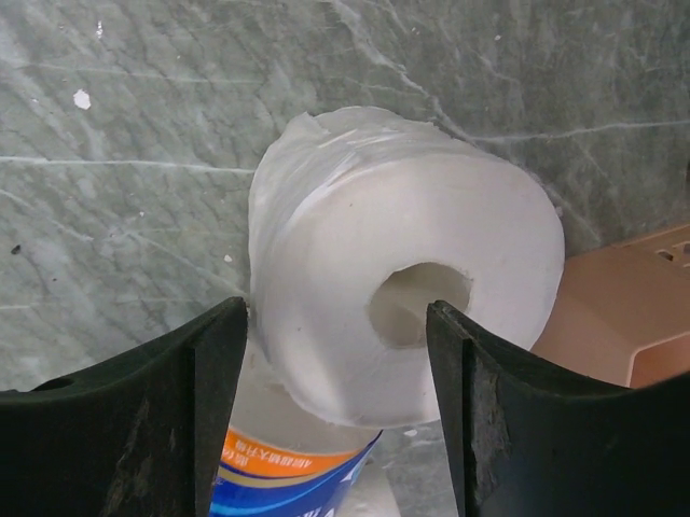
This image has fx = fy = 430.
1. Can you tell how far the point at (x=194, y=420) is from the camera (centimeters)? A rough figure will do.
9 cm
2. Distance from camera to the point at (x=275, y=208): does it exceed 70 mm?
Yep
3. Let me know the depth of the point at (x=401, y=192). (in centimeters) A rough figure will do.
12 cm
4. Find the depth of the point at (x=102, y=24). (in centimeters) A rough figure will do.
17 cm
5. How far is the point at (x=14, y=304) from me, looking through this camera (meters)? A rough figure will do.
0.21 m
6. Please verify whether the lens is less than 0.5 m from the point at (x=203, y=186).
Yep
